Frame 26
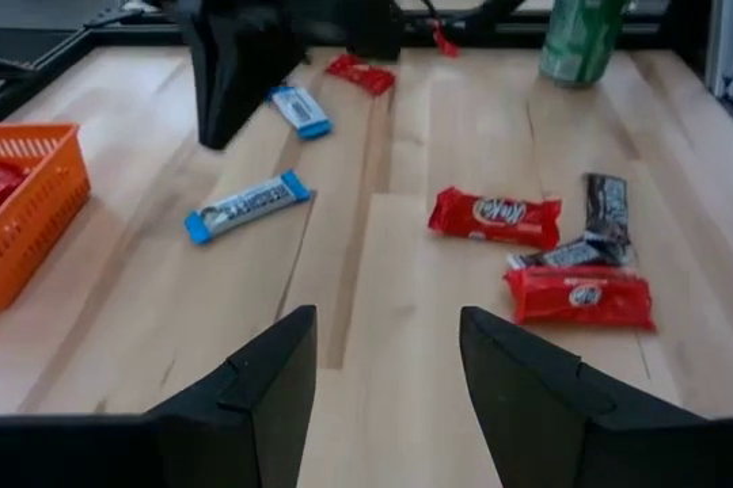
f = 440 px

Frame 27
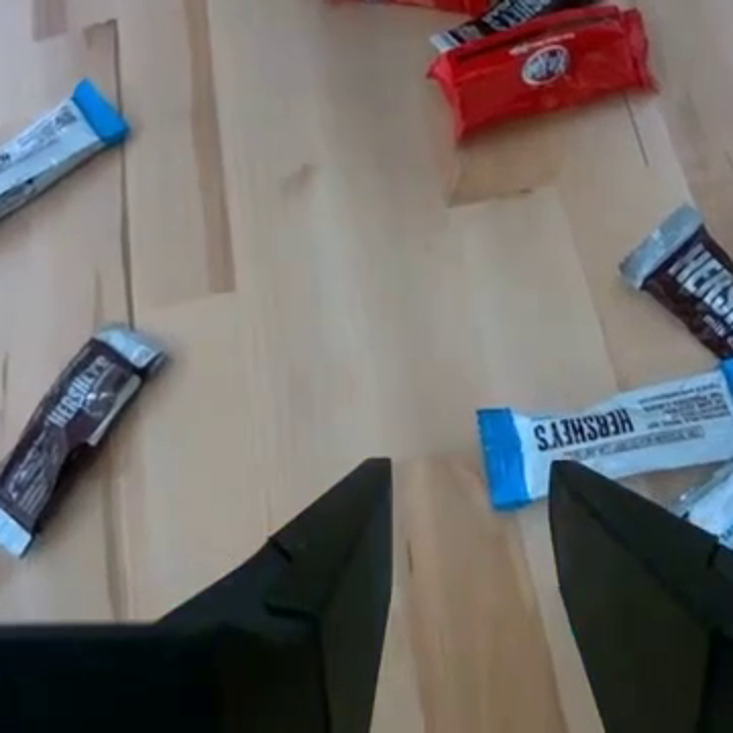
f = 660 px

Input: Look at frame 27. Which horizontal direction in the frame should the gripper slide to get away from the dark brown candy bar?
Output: Right
